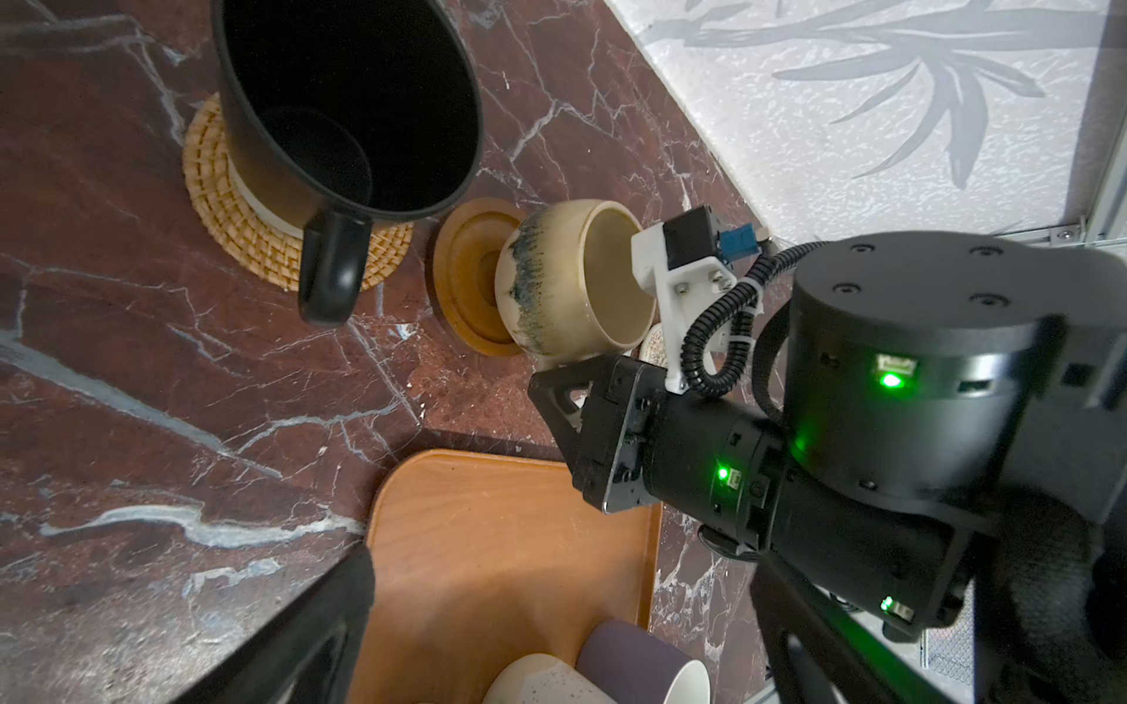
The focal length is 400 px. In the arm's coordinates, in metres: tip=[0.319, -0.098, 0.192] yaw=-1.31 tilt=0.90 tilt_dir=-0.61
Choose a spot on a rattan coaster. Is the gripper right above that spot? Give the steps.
Rattan coaster: at (267, 250)
Spot straight below the gripper: (334, 463)
Error right in the image: about -0.035 m
Error up in the image: about 0.107 m
Image right, in the arm's axes = (cos(yaw), sin(yaw)) = (cos(-1.31), sin(-1.31)) = (0.258, -0.966)
Image up, in the arm's axes = (-sin(yaw), cos(yaw)) = (0.966, 0.258)
Move = error right * image right + error up * image up = -0.035 * (0.258, -0.966) + 0.107 * (0.966, 0.258) = (0.094, 0.061) m
Goal = tip + move = (0.319, -0.098) + (0.094, 0.061) = (0.413, -0.037) m
Length of the move = sqrt(0.094^2 + 0.061^2) = 0.112 m
Lined up (within 0.02 m)? 0.112 >= 0.02, so no
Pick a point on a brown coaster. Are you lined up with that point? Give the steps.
Brown coaster: at (483, 221)
Spot straight below the gripper: (334, 463)
Error right in the image: about 0.089 m
Error up in the image: about 0.150 m
Image right, in the arm's axes = (cos(yaw), sin(yaw)) = (cos(-1.31), sin(-1.31)) = (0.258, -0.966)
Image up, in the arm's axes = (-sin(yaw), cos(yaw)) = (0.966, 0.258)
Move = error right * image right + error up * image up = 0.089 * (0.258, -0.966) + 0.150 * (0.966, 0.258) = (0.168, -0.047) m
Goal = tip + move = (0.319, -0.098) + (0.168, -0.047) = (0.487, -0.145) m
Length of the move = sqrt(0.168^2 + (-0.047)^2) = 0.174 m
Lined up (within 0.02 m)? 0.174 >= 0.02, so no
